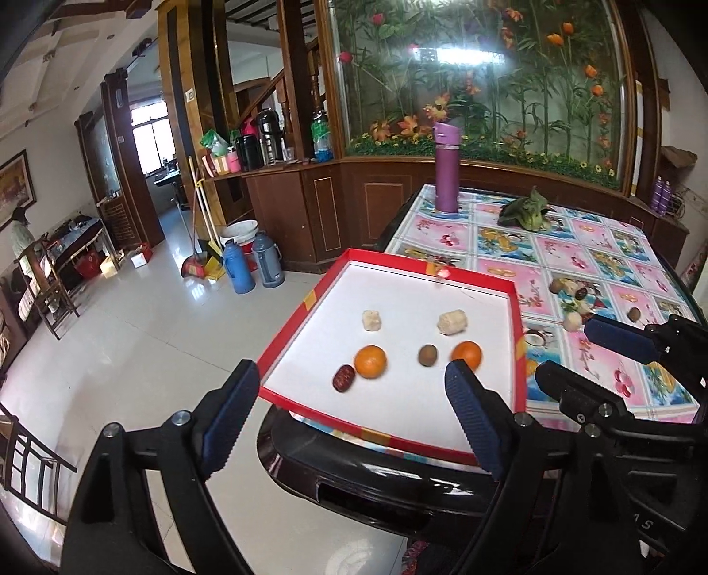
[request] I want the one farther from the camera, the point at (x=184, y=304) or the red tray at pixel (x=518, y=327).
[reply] The point at (x=184, y=304)
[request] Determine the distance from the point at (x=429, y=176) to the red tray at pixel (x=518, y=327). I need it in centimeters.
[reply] 125.3 cm
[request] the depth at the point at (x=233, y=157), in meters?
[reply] 1.473 m
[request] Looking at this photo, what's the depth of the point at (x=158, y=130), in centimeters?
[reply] 342.7 cm
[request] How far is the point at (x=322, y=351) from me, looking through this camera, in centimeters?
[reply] 29.9 cm
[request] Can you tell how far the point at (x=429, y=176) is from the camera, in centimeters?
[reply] 132.5 cm
